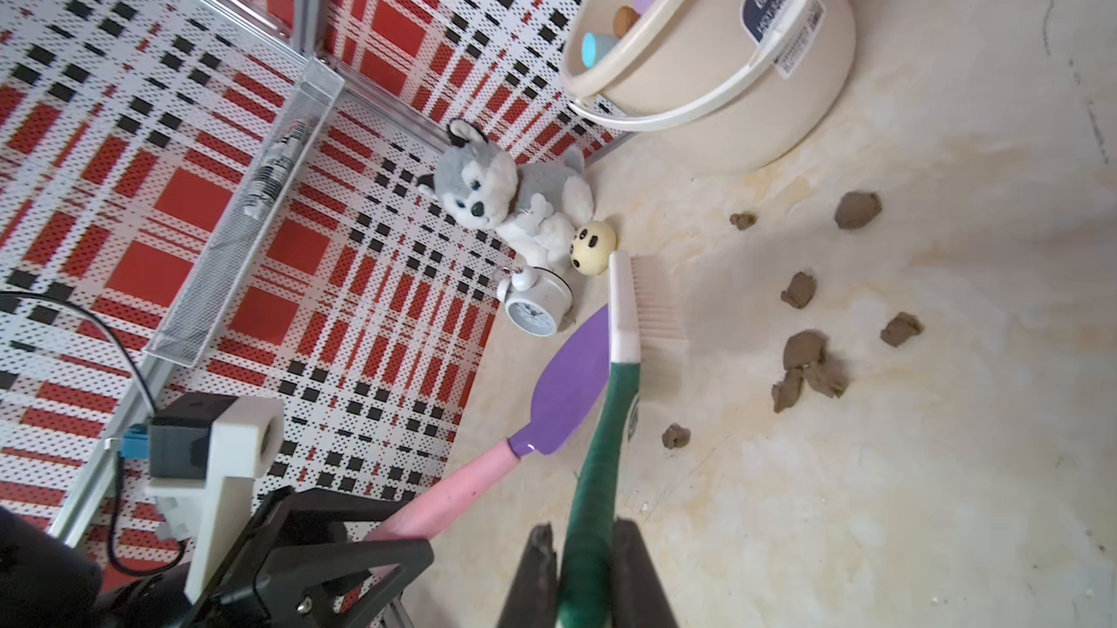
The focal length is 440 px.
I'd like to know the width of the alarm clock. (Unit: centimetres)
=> Width-wise, the alarm clock comes in at 9.5 centimeters.
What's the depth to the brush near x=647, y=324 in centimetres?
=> Seen from the camera, the brush near x=647, y=324 lies at a depth of 16.4 centimeters.
